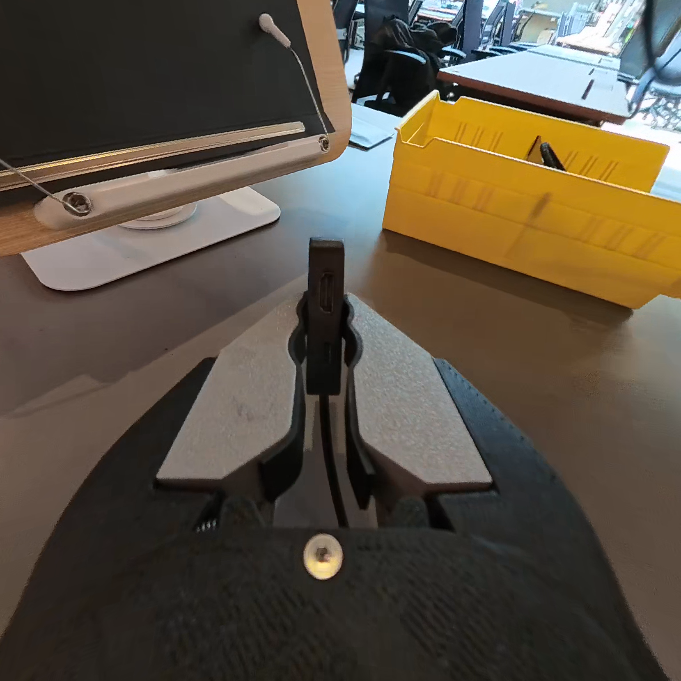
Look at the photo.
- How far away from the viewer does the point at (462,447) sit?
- Close to 7.3 centimetres.
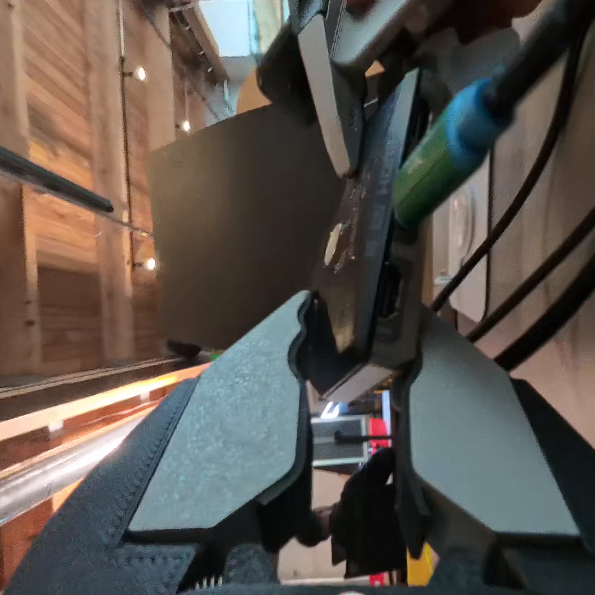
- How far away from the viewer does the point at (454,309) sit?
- Close to 56.9 centimetres.
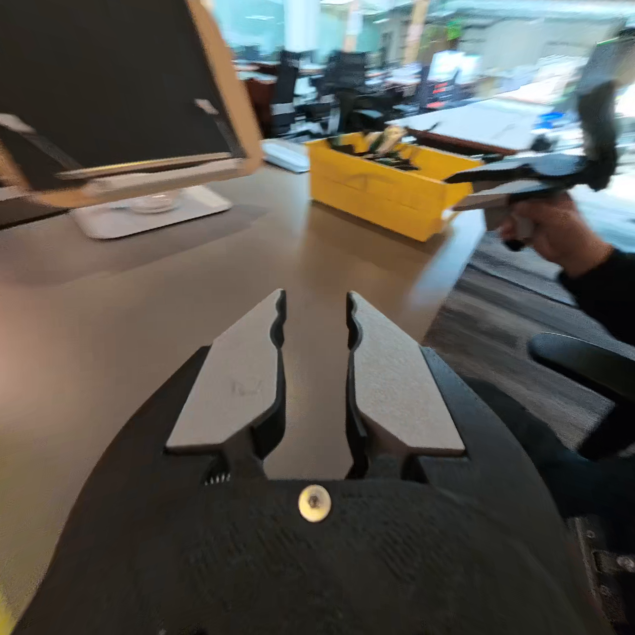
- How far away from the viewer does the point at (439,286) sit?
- Close to 38.6 centimetres.
